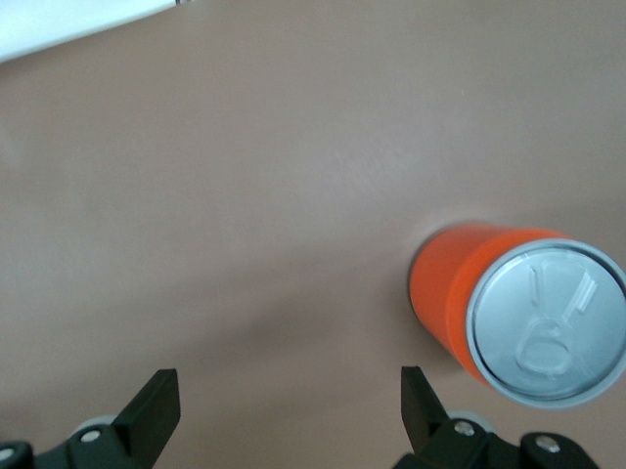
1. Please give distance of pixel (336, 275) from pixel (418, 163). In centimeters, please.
About 20.3 cm
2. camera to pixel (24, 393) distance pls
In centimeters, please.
About 58.9 cm
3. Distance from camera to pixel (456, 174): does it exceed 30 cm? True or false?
True
